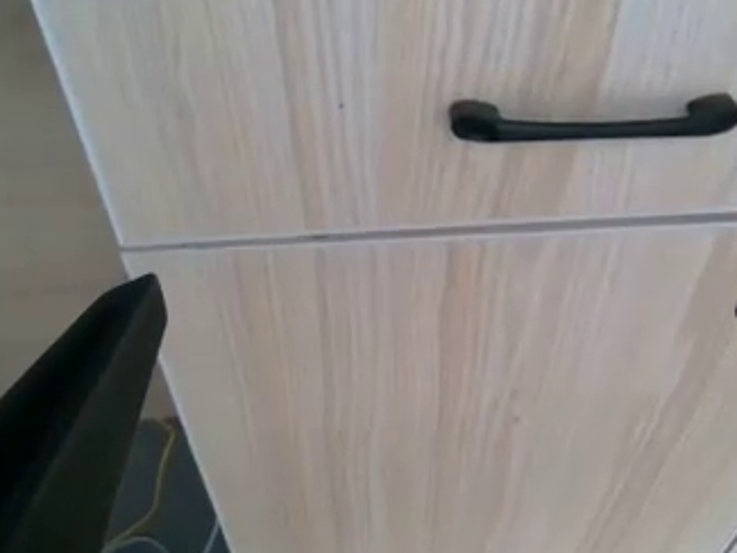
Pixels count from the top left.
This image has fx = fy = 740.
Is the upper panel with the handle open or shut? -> Shut
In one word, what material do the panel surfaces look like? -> Wood
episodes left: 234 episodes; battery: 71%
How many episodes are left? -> 234 episodes
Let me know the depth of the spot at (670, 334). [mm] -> ~430 millimeters.
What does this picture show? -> A close view of pale wood-grain furniture fronts with a black handle, with a dark pointed gripper finger at the lower left.
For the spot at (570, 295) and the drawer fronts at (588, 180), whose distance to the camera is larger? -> The spot at (570, 295).
